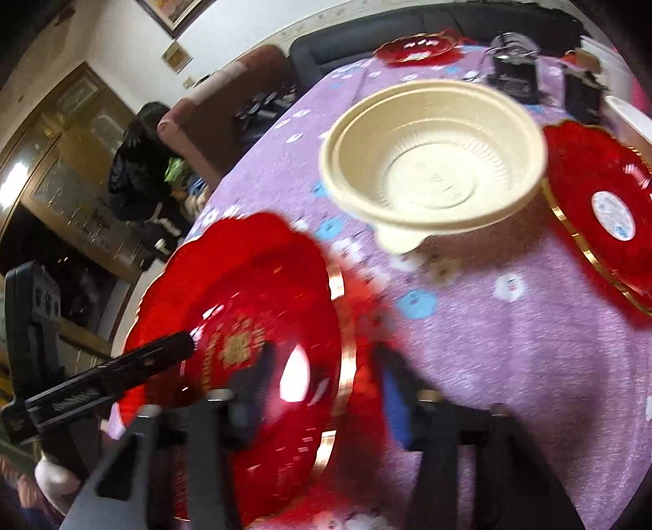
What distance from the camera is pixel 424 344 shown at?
0.115 meters

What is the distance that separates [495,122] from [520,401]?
17.3 centimetres

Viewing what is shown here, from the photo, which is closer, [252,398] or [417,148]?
[252,398]

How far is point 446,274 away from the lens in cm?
12.6

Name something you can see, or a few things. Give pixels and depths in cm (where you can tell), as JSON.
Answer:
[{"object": "white bowl", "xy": [628, 118]}, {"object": "cream bowl", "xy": [436, 162], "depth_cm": 16.2}]

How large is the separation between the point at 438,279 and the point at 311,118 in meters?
0.298

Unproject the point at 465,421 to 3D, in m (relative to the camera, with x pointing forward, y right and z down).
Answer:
(0.062, 0.047, 0.046)

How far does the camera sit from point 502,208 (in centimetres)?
8.2

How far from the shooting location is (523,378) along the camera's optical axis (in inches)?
3.24

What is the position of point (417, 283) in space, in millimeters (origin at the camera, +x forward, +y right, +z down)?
(132, 53, 1)

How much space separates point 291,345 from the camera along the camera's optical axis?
0.473 ft

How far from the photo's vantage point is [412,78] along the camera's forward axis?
0.860ft

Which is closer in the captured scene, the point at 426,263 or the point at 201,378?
the point at 426,263

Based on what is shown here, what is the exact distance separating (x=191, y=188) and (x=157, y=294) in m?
1.564

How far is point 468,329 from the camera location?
107mm

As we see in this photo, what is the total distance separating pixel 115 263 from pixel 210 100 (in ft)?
7.487

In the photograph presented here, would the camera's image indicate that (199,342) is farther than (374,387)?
Yes

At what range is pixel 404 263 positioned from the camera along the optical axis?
0.141 metres
